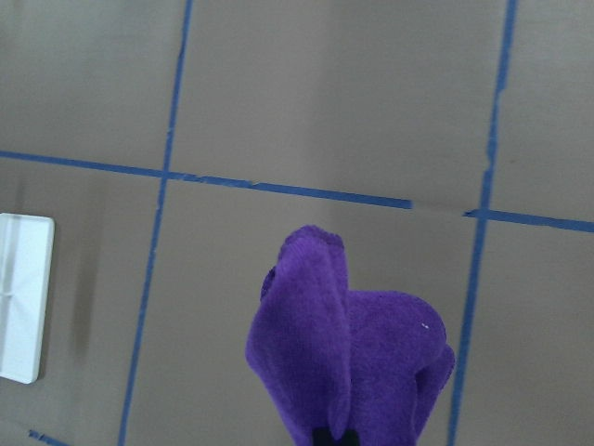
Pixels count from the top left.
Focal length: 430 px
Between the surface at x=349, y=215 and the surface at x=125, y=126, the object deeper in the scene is the surface at x=125, y=126.
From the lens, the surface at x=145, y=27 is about 60.4 cm away.
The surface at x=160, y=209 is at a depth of 57.4 cm.
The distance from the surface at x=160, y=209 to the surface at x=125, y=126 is 13.3 cm.
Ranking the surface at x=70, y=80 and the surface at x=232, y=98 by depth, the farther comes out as the surface at x=70, y=80.
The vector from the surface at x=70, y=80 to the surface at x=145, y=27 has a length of 14.6 cm.
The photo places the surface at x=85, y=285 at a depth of 60.5 cm.
